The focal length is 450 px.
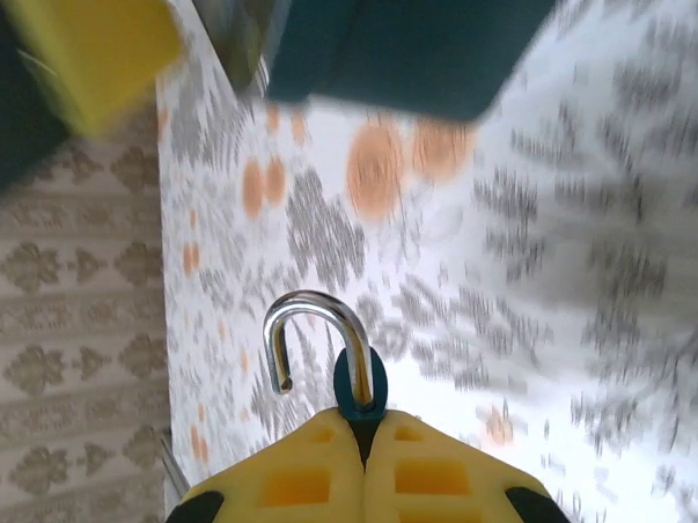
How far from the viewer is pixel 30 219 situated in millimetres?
618

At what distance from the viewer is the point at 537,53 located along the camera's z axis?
124mm

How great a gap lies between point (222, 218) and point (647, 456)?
33.5 cm

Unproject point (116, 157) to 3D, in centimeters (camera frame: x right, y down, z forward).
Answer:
(-34.4, -15.3, 67.1)

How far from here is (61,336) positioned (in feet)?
2.093

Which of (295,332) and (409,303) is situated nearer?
(409,303)

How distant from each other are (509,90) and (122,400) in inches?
28.25

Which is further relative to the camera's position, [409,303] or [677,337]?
[409,303]

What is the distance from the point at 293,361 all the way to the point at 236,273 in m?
0.112

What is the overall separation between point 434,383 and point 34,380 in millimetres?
662

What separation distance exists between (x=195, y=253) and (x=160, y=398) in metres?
0.352

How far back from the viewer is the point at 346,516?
0.058 metres

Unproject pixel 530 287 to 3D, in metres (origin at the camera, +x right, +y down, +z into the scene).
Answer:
(0.052, 0.008, 0.129)

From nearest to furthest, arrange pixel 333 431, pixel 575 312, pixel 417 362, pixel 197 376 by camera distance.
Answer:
pixel 333 431
pixel 575 312
pixel 417 362
pixel 197 376

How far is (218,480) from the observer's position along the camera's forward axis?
2.64 inches

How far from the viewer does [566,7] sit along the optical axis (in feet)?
0.380

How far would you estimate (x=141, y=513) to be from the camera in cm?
69.0

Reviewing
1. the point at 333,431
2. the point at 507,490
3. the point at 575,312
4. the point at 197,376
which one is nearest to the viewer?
the point at 507,490

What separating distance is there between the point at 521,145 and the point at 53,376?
0.711 m

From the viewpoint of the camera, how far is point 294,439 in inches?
3.12

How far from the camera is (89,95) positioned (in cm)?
8.9

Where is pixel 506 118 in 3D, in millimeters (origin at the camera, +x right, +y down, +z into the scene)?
(47, -43, 134)

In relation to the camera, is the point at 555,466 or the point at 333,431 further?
the point at 555,466
